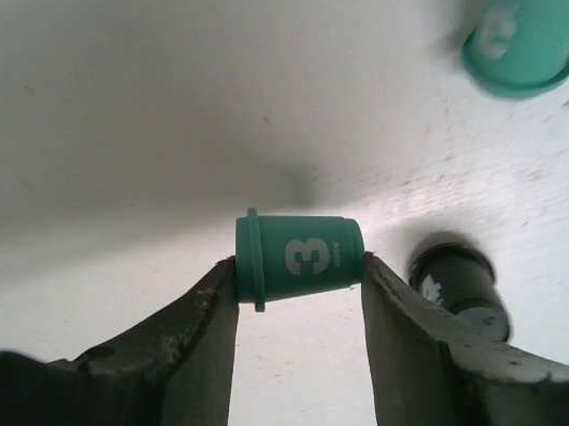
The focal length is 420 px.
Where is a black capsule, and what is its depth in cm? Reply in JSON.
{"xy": [459, 282], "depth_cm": 15.9}
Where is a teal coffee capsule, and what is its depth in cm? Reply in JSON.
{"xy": [303, 257], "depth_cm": 13.4}
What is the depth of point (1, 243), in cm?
19.6
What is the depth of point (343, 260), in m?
0.137
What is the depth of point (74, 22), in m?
0.162
